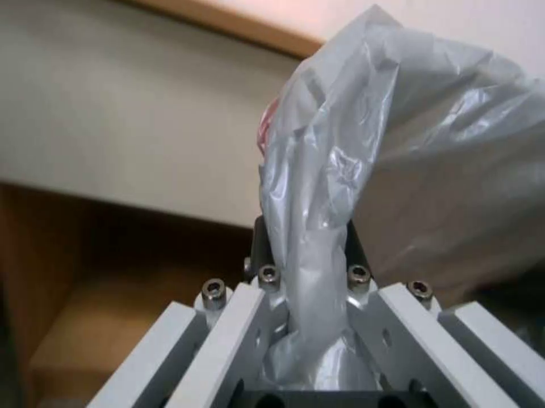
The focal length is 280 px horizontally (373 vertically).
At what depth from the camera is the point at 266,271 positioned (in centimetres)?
10.6

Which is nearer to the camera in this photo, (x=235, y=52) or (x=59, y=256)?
(x=235, y=52)

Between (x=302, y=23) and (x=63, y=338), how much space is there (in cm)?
45.7

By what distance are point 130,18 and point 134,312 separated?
1.182 feet

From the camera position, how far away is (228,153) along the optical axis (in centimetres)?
27.8

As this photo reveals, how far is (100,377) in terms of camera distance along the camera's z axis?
15.31 inches

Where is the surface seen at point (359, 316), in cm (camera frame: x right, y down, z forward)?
(3.0, 3.0, 9.7)

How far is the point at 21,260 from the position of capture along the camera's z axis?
12.75 inches

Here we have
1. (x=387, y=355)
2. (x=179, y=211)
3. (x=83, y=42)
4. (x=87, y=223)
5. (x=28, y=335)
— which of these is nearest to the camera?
(x=387, y=355)

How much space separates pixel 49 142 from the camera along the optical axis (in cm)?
25.4

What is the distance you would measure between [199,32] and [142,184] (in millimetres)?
126

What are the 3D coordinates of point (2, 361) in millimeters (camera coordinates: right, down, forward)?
(-406, 178, 410)

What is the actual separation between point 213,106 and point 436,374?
0.238 meters

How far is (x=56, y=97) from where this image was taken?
241 millimetres

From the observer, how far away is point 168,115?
0.258 m

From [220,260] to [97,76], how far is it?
1.310 ft

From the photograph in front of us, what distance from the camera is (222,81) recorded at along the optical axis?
0.253m

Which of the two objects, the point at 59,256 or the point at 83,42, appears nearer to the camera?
the point at 83,42

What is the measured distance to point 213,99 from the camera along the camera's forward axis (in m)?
0.258

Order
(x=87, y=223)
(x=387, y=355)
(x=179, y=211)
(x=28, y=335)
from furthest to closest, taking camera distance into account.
(x=87, y=223) → (x=28, y=335) → (x=179, y=211) → (x=387, y=355)

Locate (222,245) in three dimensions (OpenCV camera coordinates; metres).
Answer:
(-0.115, 0.072, 0.632)

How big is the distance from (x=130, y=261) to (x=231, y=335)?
53.1 centimetres

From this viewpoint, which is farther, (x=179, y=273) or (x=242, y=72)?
(x=179, y=273)
